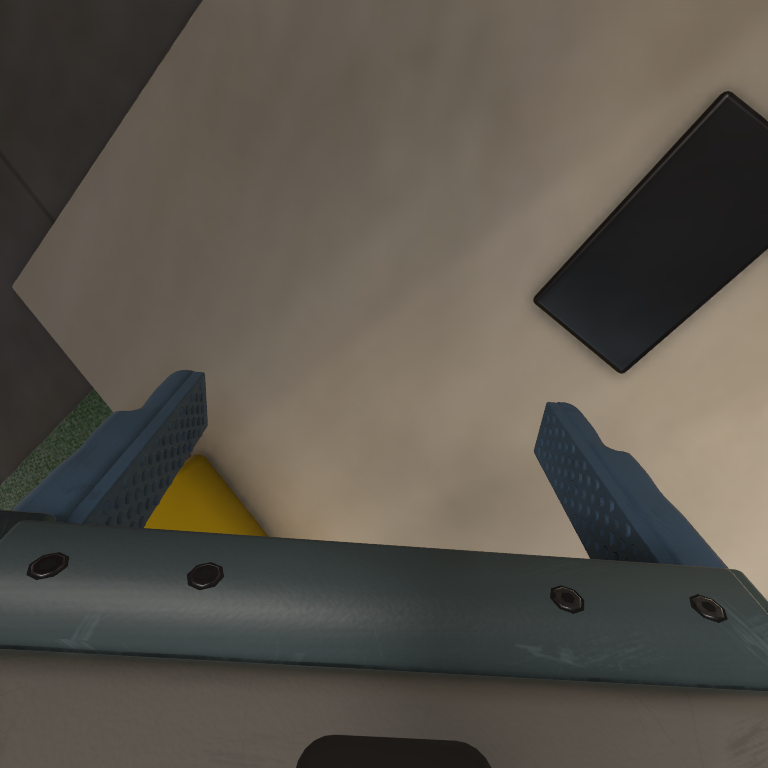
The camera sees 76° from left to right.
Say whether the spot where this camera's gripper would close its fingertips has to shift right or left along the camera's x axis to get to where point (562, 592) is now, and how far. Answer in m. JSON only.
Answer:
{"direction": "right", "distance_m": 0.028}

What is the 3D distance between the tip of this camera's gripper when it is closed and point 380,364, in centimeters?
23.3

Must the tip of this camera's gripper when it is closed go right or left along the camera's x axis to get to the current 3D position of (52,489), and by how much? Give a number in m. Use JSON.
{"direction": "left", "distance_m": 0.063}

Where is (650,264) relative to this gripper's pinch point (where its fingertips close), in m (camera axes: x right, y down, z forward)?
(0.166, -0.083, 0.137)

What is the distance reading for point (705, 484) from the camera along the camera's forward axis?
13.58 inches

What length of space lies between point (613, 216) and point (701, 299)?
0.073 m

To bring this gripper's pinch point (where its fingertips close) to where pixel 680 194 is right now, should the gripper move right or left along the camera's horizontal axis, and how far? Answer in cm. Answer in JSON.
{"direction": "right", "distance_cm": 17.3}

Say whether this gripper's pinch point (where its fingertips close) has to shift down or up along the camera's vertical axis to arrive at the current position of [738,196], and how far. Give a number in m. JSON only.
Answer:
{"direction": "up", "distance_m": 0.114}

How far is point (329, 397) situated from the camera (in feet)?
1.389

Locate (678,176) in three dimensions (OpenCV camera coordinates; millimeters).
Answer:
(168, -118, 280)

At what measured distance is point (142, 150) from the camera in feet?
1.303

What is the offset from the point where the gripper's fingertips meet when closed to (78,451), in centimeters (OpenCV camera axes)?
(-6.6, 0.6, -5.2)

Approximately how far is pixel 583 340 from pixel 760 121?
5.73 inches

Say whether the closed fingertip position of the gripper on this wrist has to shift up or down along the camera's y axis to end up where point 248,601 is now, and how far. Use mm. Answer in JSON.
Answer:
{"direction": "down", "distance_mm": 19}

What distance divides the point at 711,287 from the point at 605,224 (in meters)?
0.073

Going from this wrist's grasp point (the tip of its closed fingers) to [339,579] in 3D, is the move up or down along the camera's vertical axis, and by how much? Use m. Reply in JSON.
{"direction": "down", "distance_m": 0.018}

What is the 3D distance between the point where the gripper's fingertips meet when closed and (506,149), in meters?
0.231

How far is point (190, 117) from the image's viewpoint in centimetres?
37.3

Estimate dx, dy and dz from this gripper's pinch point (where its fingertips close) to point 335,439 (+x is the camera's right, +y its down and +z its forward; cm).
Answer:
(-4.1, 4.0, 27.4)

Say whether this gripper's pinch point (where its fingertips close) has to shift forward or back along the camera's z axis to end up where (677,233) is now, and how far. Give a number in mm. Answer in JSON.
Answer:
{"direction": "forward", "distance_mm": 127}
